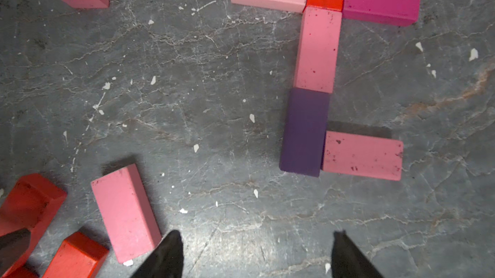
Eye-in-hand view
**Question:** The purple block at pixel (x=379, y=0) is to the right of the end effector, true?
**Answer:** yes

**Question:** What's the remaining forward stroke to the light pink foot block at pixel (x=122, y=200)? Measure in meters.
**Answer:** 0.06 meters

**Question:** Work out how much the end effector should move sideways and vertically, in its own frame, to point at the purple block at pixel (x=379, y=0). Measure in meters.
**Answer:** 0.09 meters right, 0.08 meters up

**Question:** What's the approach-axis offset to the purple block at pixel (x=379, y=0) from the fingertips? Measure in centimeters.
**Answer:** 14 centimeters

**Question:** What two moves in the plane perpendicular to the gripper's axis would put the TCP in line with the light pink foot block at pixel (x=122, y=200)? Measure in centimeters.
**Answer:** 10 centimeters left, 5 centimeters down

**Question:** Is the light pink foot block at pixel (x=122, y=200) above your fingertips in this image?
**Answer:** yes

